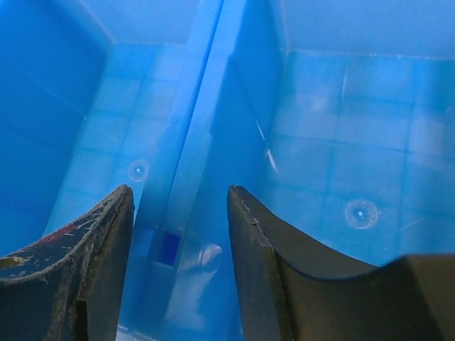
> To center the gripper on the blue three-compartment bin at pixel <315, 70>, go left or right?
From what I can see, right.
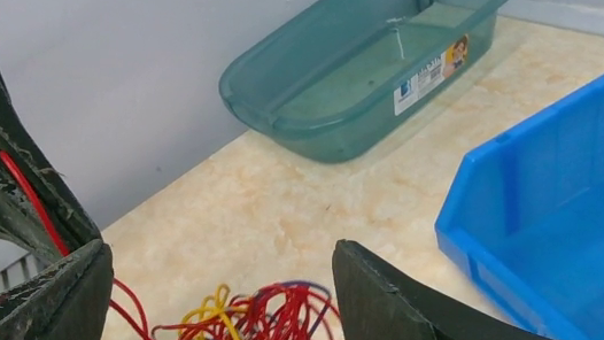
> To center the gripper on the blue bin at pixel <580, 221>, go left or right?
From what I can see, right.
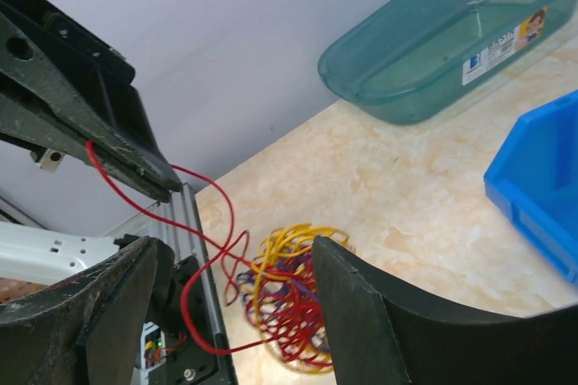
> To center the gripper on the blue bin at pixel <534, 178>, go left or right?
From what I can see, right.
